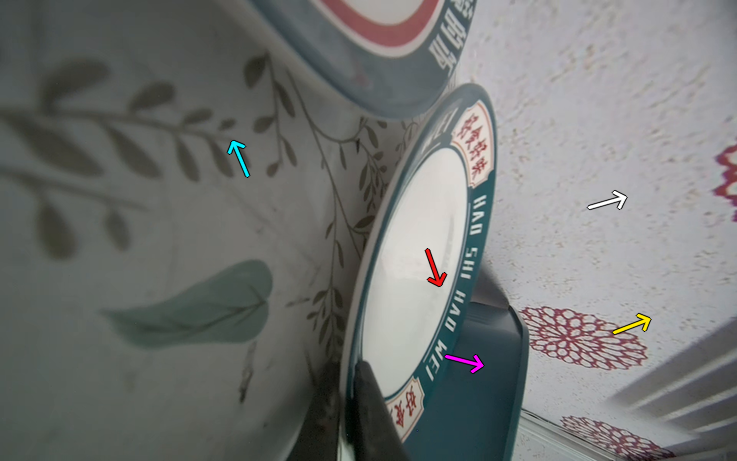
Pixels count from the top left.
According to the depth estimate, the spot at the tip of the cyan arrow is 0.050 meters from the camera.
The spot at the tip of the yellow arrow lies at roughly 0.321 meters from the camera.
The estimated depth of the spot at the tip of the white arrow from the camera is 0.238 meters.
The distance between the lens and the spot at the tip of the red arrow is 0.200 meters.
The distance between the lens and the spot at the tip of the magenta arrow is 0.185 meters.
